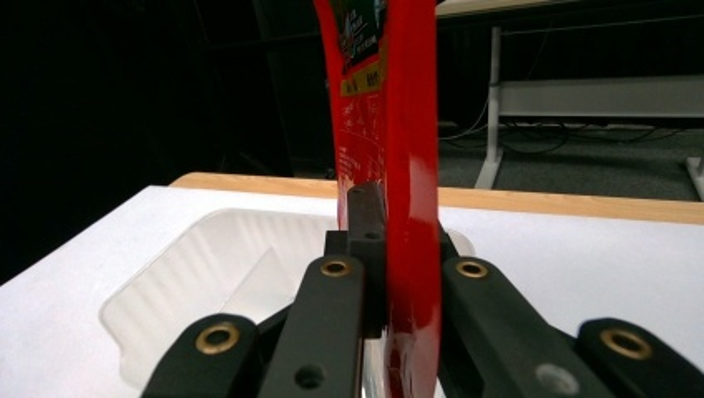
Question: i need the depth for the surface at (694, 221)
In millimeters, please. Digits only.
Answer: 338

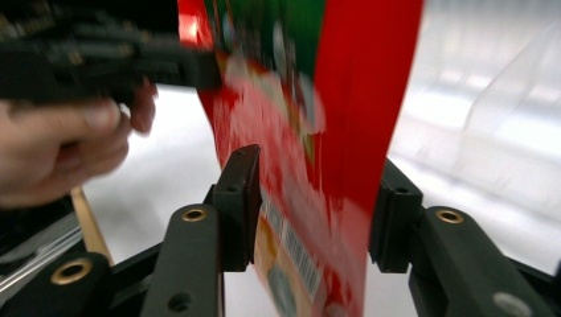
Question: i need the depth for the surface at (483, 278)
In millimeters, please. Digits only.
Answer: 53

